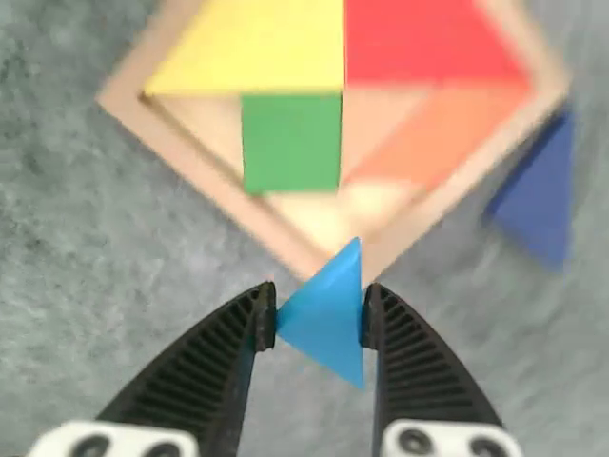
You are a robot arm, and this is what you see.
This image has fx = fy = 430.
Operator: Distance from camera: which is greater, pixel (134, 123) or pixel (189, 283)?
Robot: pixel (189, 283)
Operator: Distance from camera: which is greater, pixel (321, 143) or pixel (429, 252)?
Robot: pixel (429, 252)
Operator: Distance from camera: which is greater, pixel (88, 415) or pixel (206, 27)?
Robot: pixel (88, 415)
Operator: Has pixel (395, 131) got more than 20 inches of space between it and the camera?
Robot: No
Operator: distance pixel (88, 415) and pixel (321, 143)
Use inches. Leave out the unit.
Robot: 6.7
Operator: How far is pixel (429, 252) away from pixel (206, 27)? Use inches. Leave out the unit.
Robot: 5.3
